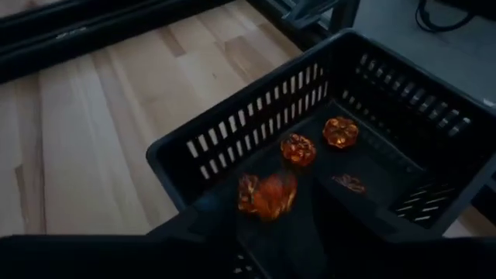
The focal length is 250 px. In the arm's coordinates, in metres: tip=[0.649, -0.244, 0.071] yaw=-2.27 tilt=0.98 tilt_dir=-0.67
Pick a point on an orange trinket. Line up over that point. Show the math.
Orange trinket: at (266, 196)
Spot straight below the gripper: (272, 213)
Offset right in the picture ≈ -0.003 m
Offset up in the picture ≈ 0.009 m
Picture right, in the arm's axes = (cos(yaw), sin(yaw)) = (cos(-2.27), sin(-2.27)) = (-0.644, -0.765)
Picture up, in the arm's axes = (-sin(yaw), cos(yaw)) = (0.765, -0.644)
Move = offset right × picture right + offset up × picture up = -0.003 × (-0.644, -0.765) + 0.009 × (0.765, -0.644) = (0.009, -0.004) m
New position = tip + move = (0.649, -0.244) + (0.009, -0.004) = (0.658, -0.248) m
Length of the move = √(0.009² + (-0.004)²) = 0.010 m
Lined up before moving (within 0.02 m)? 0.010 < 0.02, so yes
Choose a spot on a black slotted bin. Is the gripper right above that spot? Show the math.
Black slotted bin: at (232, 132)
Spot straight below the gripper: (272, 213)
Offset right in the picture ≈ -0.023 m
Offset up in the picture ≈ 0.042 m
Picture right, in the arm's axes = (cos(yaw), sin(yaw)) = (cos(-2.27), sin(-2.27)) = (-0.644, -0.765)
Picture up, in the arm's axes = (-sin(yaw), cos(yaw)) = (0.765, -0.644)
Move = offset right × picture right + offset up × picture up = -0.023 × (-0.644, -0.765) + 0.042 × (0.765, -0.644) = (0.047, -0.009) m
New position = tip + move = (0.649, -0.244) + (0.047, -0.009) = (0.696, -0.253) m
Length of the move = √(0.047² + (-0.009)²) = 0.048 m
Lined up (within 0.02 m)? 0.048 ≥ 0.02, so no
